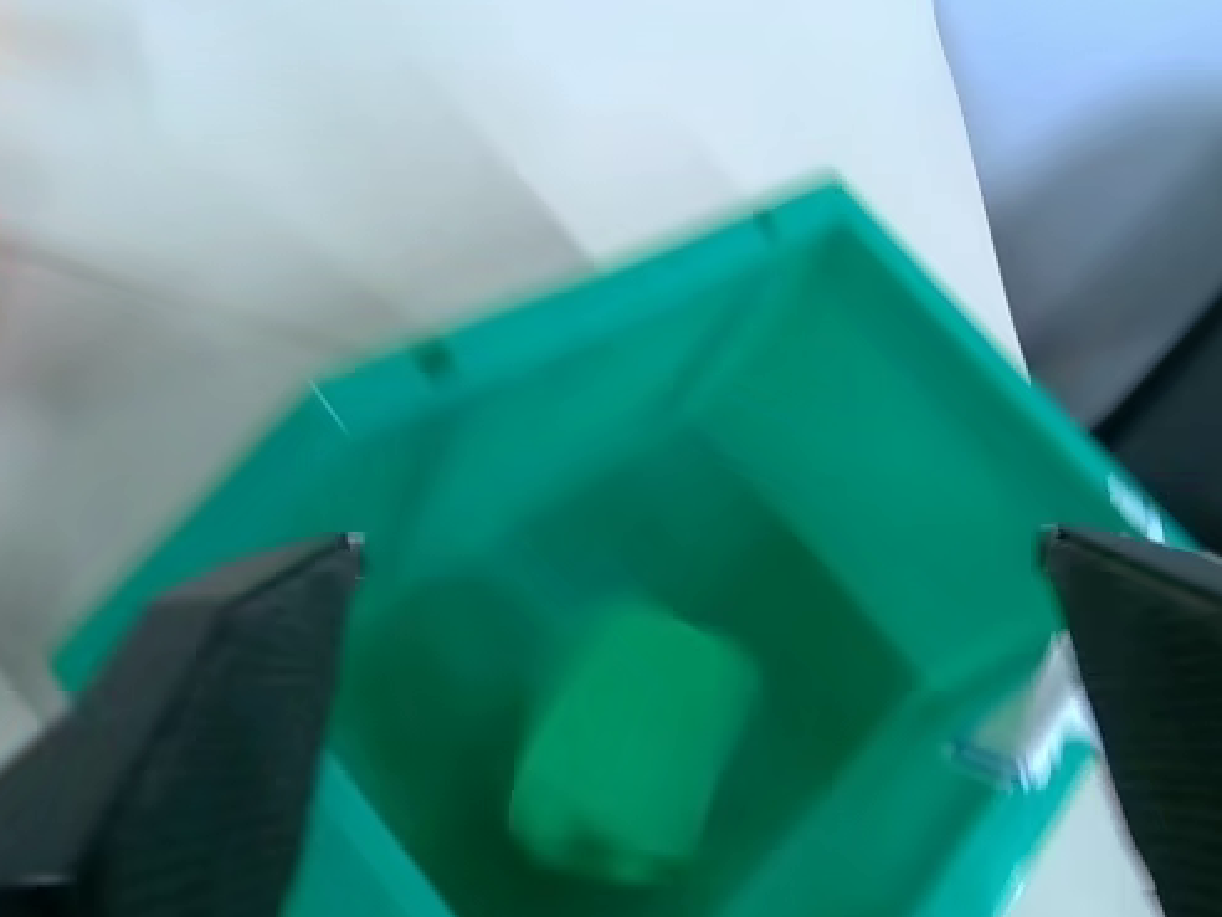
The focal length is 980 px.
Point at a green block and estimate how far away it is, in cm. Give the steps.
Position in the image: (632, 739)
Opposite edges: (568, 871), (692, 624)
Apparent size = √((692 − 568)² + (871 − 624)²) = 276 px
True size ≈ 6.0 cm
Depth = focal length × true size ÷ apparent size = 980 × 6.0 ÷ 276 = 21.3 cm
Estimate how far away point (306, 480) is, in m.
0.16
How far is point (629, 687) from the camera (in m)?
0.21
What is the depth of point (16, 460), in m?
0.21
